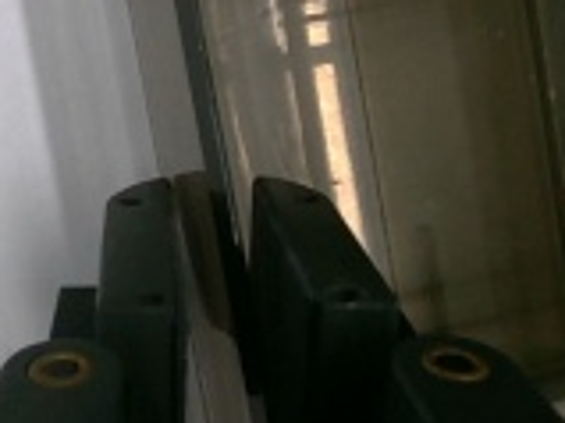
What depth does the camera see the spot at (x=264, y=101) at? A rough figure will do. Maybe 0.10 m.
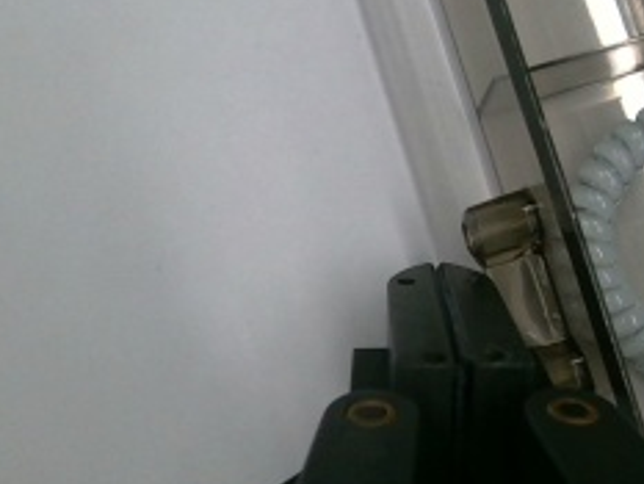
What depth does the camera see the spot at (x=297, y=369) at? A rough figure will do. Maybe 0.11 m.
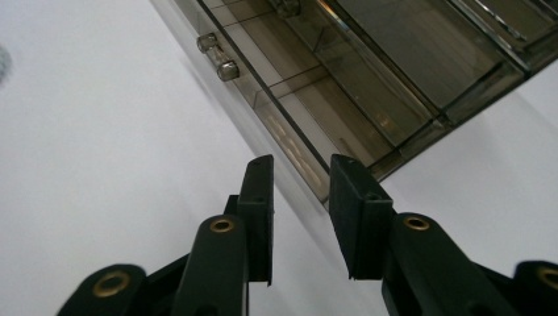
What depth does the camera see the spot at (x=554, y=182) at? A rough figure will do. Maybe 0.21 m.
